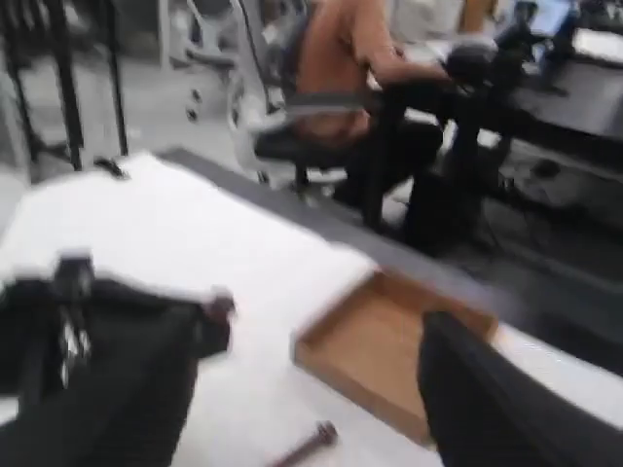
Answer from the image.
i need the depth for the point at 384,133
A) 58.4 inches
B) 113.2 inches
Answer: A) 58.4 inches
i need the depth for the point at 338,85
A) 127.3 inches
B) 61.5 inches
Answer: B) 61.5 inches
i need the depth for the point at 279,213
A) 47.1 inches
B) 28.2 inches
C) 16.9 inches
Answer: B) 28.2 inches
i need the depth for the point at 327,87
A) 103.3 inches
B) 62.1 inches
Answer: B) 62.1 inches
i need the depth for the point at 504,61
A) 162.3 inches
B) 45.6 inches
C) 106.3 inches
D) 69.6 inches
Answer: B) 45.6 inches
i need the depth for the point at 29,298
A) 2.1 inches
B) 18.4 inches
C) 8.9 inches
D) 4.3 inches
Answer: C) 8.9 inches
